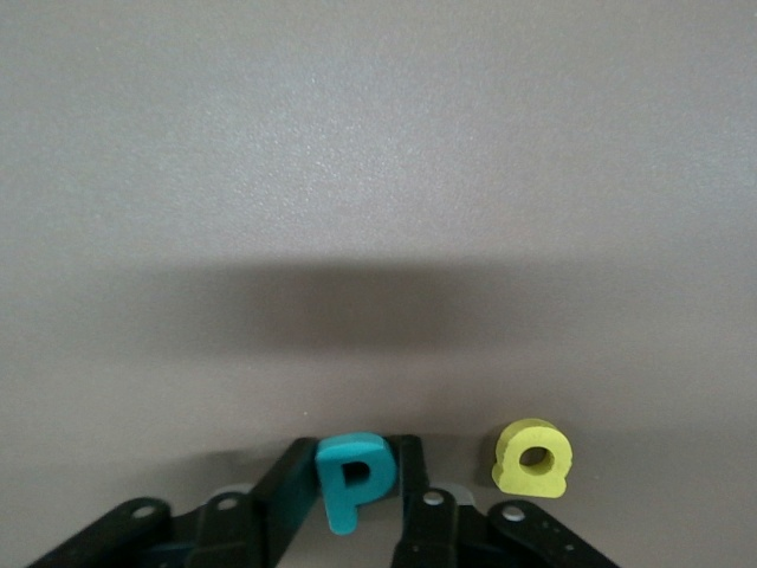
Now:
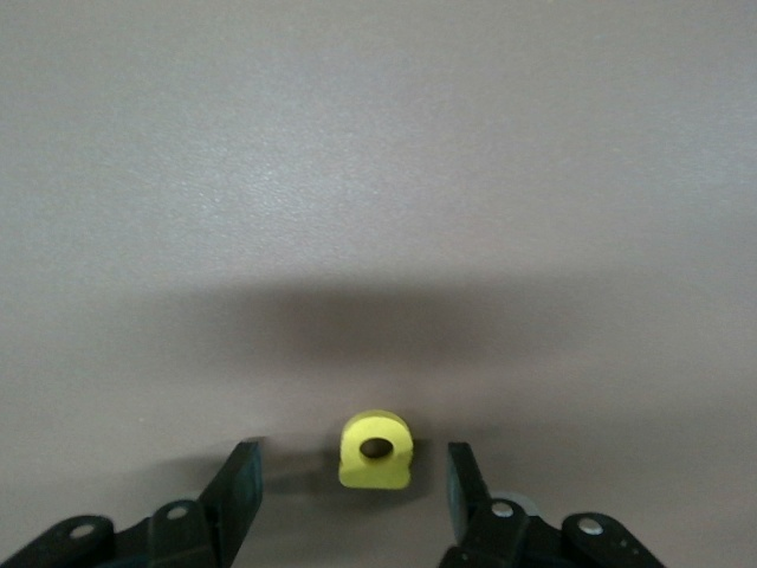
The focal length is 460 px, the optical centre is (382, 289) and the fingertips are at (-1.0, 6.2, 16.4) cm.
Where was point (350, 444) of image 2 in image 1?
[513, 452]
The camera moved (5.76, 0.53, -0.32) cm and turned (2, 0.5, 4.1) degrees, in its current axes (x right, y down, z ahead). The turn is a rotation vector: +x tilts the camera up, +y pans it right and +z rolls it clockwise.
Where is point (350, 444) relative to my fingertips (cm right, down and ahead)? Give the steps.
Same point in image 1: (513, 452)
Lens distortion: small
With the camera's turn undone = (513, 452) rotated by (-2, -0.5, -4.1) degrees = (522, 460)
Shift in x = 522 - 350 = 172 px
Pixels from centre = 522 - 382 = 140 px
Depth = (focal length * move right - pixels from centre * move ahead) / shift = (460 * 5.76 - 140 * (-0.32)) / 172 = (2649.6 - (-44.8)) / 172 = 2694.4 / 172 = 15.7 cm
Right of the camera = (x - centre x) * depth / focal length = (350 - 382) * 15.7 / 460 = -1.1 cm
Down from the camera = (y - centre y) * depth / focal length = (444 - 289) * 15.7 / 460 = 5.3 cm
From the fingertips = (right, down, depth) - fingertips = (-1.1, 5.3, 15.7) - (-1.0, 6.2, 16.4) = (-0.1, -0.9, -0.7) cm
Between the fingers? maybe
